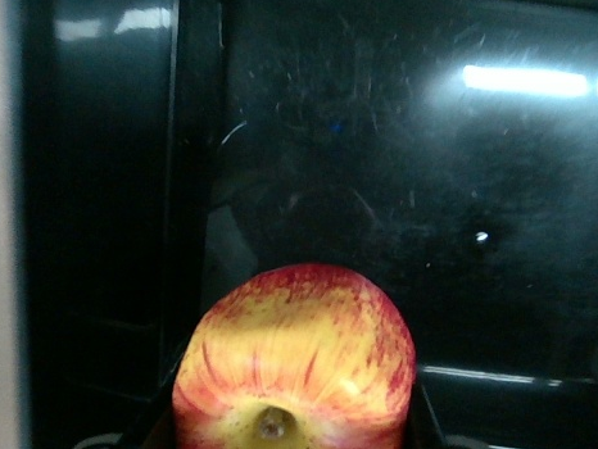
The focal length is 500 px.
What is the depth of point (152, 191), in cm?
21.9
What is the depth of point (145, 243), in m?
0.22
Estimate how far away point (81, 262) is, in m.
0.17
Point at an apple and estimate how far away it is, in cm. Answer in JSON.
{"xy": [298, 370], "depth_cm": 11.7}
